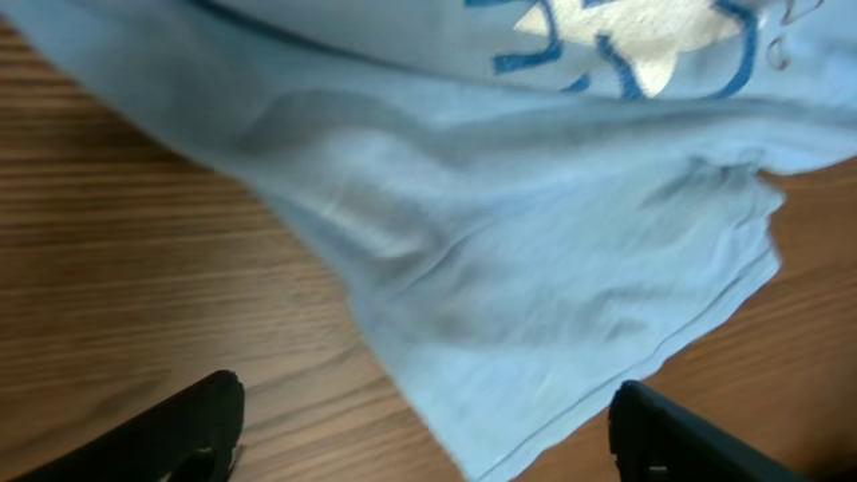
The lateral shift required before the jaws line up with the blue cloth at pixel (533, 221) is four centimetres right.
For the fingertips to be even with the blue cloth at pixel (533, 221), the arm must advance nine centimetres.
